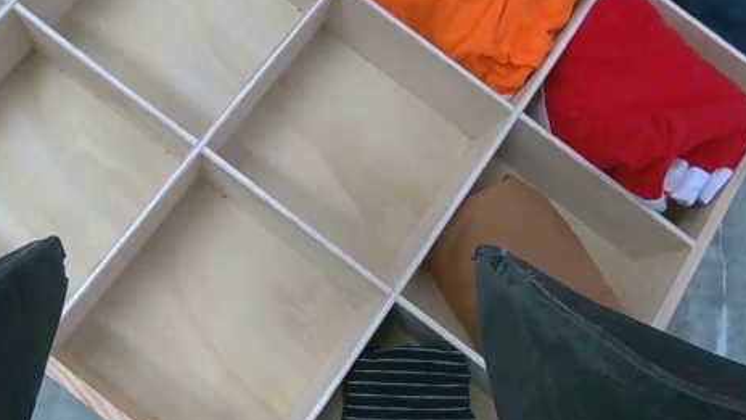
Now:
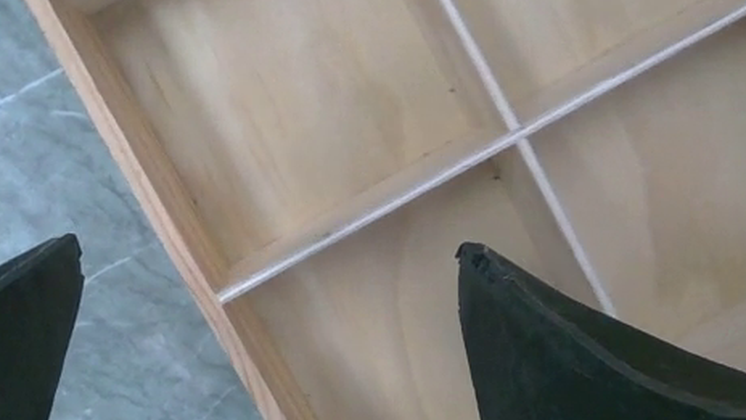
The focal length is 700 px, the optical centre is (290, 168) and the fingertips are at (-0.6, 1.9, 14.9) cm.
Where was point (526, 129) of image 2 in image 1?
[204, 140]
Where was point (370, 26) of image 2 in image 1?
[91, 131]
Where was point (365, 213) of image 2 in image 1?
[121, 238]
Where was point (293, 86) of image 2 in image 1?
[53, 191]
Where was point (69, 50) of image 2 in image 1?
out of view
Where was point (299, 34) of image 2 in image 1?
[44, 156]
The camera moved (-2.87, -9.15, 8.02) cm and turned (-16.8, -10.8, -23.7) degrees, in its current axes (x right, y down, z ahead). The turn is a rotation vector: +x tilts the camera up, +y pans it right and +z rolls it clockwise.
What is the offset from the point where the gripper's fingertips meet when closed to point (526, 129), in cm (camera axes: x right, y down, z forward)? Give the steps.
Match in image 1: (204, 140)
Lens distortion: small
Corrected for the turn = (204, 140) rotated by (16.8, 10.8, 23.7) degrees = (396, -75)
Parallax in y = -75 - 129 = -204 px
Pixels from centre = -75 - 168 = -243 px
Depth = (focal length · move down - pixels from centre · move ahead) / parallax = (700 · (-9.15) - (-243) · 8.02) / (-204) = (-6405 - (-1948.86)) / (-204) = -4456.14 / (-204) = 21.8 cm
Right of the camera = (x - centre x) · depth / focal length = (526 - 290) · 21.8 / 700 = 7.3 cm
Down from the camera = (y - centre y) · depth / focal length = (129 - 168) · 21.8 / 700 = -1.2 cm
From the fingertips = (right, down, depth) - fingertips = (7.3, -1.2, 21.8) - (-0.6, 1.9, 14.9) = (7.9, -3.1, 6.9) cm
Between the fingers? no
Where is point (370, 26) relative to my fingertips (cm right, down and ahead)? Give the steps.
Match in image 1: (91, 131)
Lens distortion: small
Corrected for the turn = (91, 131) rotated by (16.8, 10.8, 23.7) degrees = (292, -129)
Parallax in y = -129 - 26 = -155 px
Pixels from centre = -129 - 168 = -297 px
Depth = (focal length · move down - pixels from centre · move ahead) / parallax = (700 · (-9.15) - (-297) · 8.02) / (-155) = (-6405 - (-2381.94)) / (-155) = -4023.06 / (-155) = 26.0 cm
Right of the camera = (x - centre x) · depth / focal length = (370 - 290) · 26.0 / 700 = 3.0 cm
Down from the camera = (y - centre y) · depth / focal length = (26 - 168) · 26.0 / 700 = -5.3 cm
From the fingertips = (right, down, depth) - fingertips = (3.0, -5.3, 26.0) - (-0.6, 1.9, 14.9) = (3.6, -7.2, 11.1) cm
Between the fingers? no
